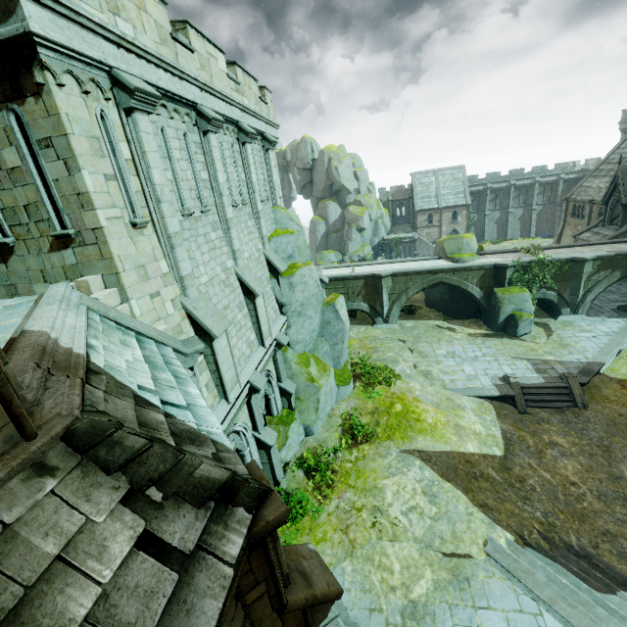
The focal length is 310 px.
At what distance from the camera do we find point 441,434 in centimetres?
1504

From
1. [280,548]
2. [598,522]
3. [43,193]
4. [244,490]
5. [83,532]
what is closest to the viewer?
[83,532]

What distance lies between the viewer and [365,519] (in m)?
11.9

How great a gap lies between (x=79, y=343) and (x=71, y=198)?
3.98 m

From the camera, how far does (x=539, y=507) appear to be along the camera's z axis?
12.5m

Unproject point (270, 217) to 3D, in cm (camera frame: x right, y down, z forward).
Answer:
(-217, -486, 1595)

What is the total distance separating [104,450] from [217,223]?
9.32 m

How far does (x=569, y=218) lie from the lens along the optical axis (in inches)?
1566

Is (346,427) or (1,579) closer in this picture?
(1,579)

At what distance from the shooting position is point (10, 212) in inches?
256

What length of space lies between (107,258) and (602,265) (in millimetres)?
30543

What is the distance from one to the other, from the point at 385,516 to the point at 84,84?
15219mm

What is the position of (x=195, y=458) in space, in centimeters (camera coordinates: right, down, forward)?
(-110, 136, 293)

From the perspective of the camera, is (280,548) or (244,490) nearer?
(244,490)

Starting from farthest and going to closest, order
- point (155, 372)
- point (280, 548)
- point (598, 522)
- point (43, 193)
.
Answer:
point (598, 522), point (43, 193), point (155, 372), point (280, 548)

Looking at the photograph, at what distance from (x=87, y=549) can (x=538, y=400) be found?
70.1ft

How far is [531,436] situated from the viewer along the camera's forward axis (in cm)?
1573

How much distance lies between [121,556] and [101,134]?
7375 mm

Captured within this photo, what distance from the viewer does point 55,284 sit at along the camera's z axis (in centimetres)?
628

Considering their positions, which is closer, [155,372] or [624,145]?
[155,372]

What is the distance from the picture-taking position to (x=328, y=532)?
11648 mm

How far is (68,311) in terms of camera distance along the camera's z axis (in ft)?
16.0

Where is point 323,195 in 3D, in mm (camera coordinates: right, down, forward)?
(1855, -21288, 56531)
